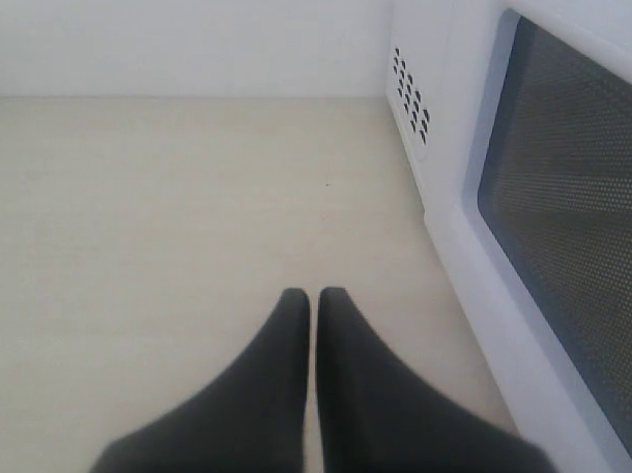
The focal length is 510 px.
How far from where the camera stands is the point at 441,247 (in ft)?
1.286

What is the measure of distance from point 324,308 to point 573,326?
17.9 centimetres

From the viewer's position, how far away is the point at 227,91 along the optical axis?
666 mm

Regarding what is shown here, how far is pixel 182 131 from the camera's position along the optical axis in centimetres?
59.5

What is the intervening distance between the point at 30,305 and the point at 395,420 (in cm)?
37.5

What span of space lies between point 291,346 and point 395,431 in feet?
0.099

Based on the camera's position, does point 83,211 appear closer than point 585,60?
No

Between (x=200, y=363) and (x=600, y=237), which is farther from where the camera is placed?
(x=200, y=363)

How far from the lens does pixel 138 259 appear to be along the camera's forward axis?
0.412 meters

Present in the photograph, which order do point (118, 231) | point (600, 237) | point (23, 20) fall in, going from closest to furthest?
point (600, 237) → point (118, 231) → point (23, 20)

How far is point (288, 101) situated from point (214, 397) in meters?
0.629

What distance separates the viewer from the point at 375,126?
60.8cm

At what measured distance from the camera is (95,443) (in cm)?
28.9

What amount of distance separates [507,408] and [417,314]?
0.085 m

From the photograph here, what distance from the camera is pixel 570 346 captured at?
0.241 metres

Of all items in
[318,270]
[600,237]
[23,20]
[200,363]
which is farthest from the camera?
[23,20]

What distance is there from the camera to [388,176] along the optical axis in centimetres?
51.6

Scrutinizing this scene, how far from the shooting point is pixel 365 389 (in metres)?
0.075

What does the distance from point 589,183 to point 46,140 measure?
55.9 cm

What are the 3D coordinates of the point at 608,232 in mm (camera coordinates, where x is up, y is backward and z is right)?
(2, -213, 121)

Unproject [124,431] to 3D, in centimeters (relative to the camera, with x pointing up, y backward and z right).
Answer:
(-10.9, -29.5, -10.7)

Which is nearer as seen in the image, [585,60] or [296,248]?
[585,60]

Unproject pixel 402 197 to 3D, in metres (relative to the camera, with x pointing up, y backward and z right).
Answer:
(0.038, -0.485, 0.083)
